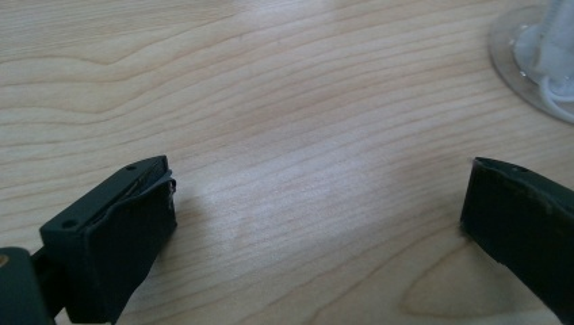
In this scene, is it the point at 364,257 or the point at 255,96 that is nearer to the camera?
the point at 364,257

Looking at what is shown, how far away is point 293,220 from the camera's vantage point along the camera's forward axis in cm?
10.2

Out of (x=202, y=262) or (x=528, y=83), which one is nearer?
(x=202, y=262)

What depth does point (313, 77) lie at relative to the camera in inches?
4.94

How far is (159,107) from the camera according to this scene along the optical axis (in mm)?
121

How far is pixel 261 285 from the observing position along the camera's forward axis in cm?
9.4

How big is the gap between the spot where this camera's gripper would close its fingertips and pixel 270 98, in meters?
0.04

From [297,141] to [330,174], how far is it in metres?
0.02

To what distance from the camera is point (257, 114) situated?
0.12m

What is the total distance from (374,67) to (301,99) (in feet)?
0.12

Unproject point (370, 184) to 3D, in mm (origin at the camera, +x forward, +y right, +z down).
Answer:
(106, 30, 8)

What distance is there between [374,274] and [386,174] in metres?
0.04

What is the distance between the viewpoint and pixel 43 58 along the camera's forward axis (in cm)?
13.3

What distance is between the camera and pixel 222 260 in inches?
3.81

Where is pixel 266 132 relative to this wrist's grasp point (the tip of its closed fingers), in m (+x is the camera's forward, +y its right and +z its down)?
(0.004, -0.018, -0.014)

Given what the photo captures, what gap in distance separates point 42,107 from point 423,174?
156 millimetres

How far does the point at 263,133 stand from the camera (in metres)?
0.12

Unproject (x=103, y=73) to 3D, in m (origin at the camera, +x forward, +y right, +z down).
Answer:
(0.129, -0.081, -0.039)

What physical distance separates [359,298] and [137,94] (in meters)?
0.12

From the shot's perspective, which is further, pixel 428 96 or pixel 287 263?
pixel 428 96

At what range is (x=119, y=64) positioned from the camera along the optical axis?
0.13m

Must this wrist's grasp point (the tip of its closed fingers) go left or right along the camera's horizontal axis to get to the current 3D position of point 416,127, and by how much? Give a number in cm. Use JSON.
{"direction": "right", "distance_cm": 4.1}

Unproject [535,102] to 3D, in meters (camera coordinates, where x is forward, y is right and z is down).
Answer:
(0.116, 0.099, -0.024)

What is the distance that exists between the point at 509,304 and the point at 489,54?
101mm

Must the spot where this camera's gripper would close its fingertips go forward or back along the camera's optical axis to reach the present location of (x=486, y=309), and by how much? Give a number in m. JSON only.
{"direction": "back", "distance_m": 0.022}
